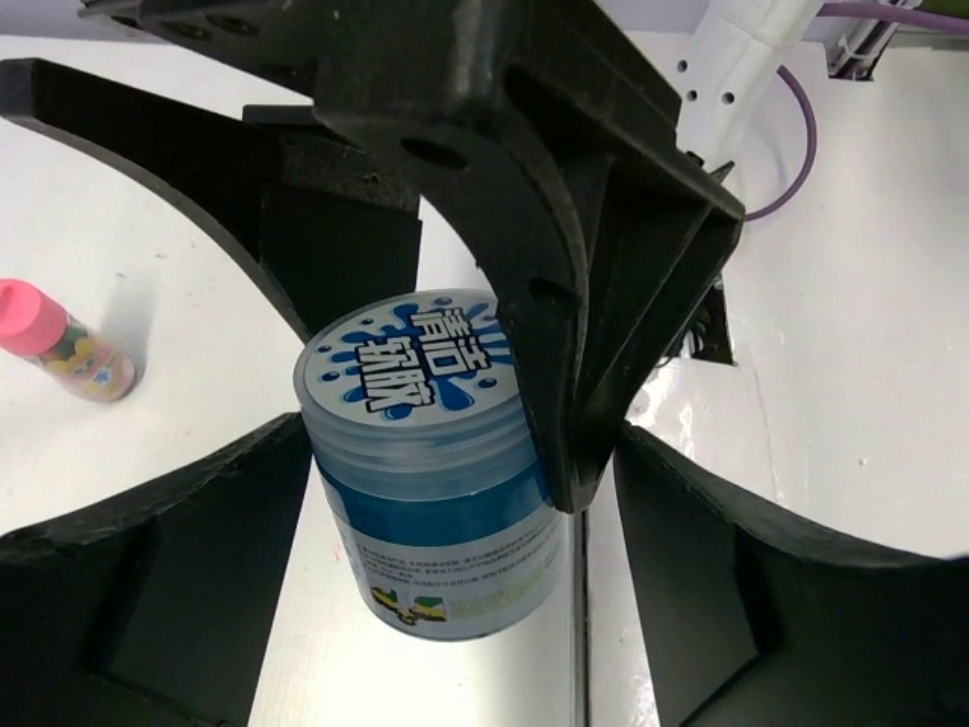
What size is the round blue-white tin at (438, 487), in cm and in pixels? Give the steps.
True span ≈ 8.9 cm
Edges: (381, 302), (484, 633)
Span in the image = √((484 − 381)² + (633 − 302)²) = 347 px
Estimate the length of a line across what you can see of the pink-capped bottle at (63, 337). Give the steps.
True span ≈ 3.9 cm
Edges: (43, 369), (74, 320)
Span in the image = √((74 − 43)² + (369 − 320)²) = 58 px
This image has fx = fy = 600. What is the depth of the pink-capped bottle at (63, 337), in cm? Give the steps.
Depth = focal length × true span ÷ span in the image = 600 × 3.9 ÷ 58 = 40.3 cm
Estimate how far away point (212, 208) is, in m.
0.13
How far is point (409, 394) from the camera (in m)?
0.12
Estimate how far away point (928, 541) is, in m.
0.45
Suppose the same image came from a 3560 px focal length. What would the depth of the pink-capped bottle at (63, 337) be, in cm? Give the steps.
Depth = focal length × true span ÷ span in the image = 3560 × 3.9 ÷ 58 = 239.4 cm
